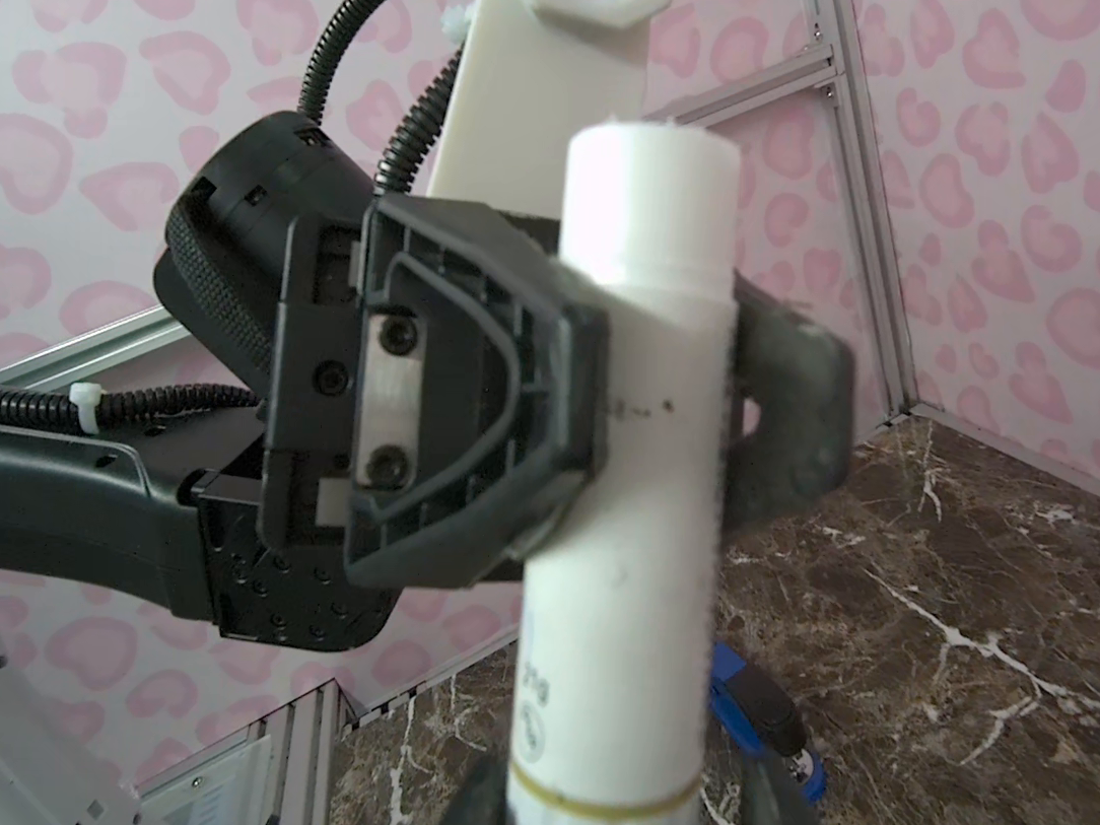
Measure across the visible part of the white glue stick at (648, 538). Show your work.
Real size ≈ 1.9 cm
Edge pixels: (557, 532), (717, 543)
Size in the image = √((717 − 557)² + (543 − 532)²) = 160 px
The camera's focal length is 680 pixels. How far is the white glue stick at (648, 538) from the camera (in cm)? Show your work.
Distance = focal length × real size ÷ size in the image = 680 × 1.9 ÷ 160 = 8.1 cm
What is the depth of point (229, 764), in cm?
65.9
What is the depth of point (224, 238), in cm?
19.5
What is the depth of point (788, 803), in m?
0.078
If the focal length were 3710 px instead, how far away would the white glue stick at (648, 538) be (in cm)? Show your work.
Distance = focal length × real size ÷ size in the image = 3710 × 1.9 ÷ 160 = 44.1 cm
